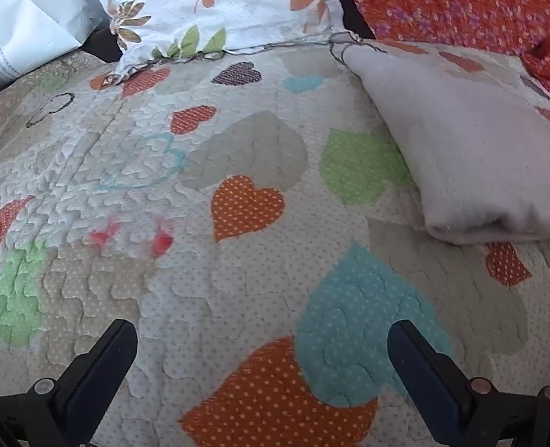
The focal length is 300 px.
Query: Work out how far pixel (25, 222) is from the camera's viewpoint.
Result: Roughly 0.21 m.
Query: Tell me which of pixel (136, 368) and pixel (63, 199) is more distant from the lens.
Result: Pixel (63, 199).
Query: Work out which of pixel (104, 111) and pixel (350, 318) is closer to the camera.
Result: Pixel (350, 318).
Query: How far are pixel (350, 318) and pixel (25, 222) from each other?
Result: Roughly 0.29 m.
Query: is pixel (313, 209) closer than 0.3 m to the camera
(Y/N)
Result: Y.
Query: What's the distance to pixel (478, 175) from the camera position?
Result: Roughly 0.14 m.
